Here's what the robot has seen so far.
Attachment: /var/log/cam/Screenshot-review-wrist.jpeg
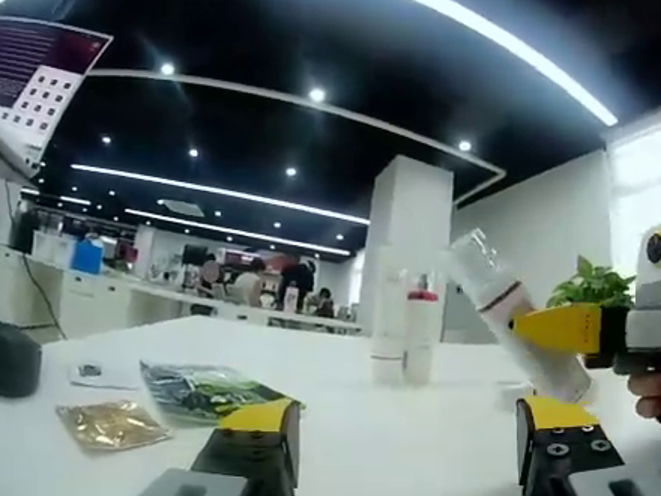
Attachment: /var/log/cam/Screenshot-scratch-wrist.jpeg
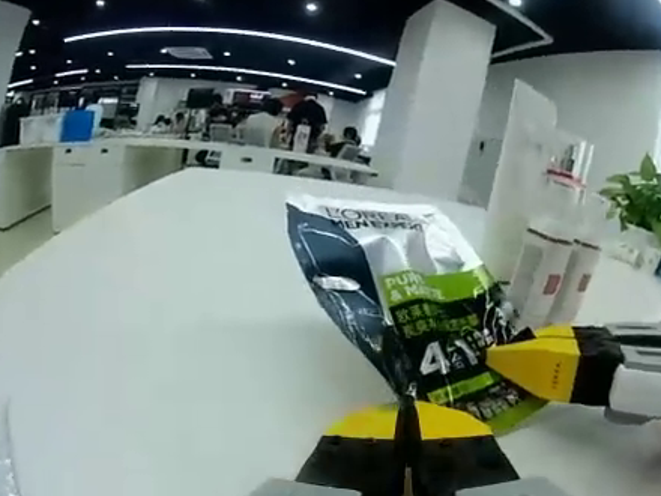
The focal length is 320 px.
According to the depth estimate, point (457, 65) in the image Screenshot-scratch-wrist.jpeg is 2.3 m from the camera.
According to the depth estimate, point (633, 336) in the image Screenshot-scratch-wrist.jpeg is 0.1 m from the camera.
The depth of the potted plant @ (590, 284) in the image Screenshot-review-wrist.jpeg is 0.8 m.
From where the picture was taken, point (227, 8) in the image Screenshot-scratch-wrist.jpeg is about 3.1 m away.
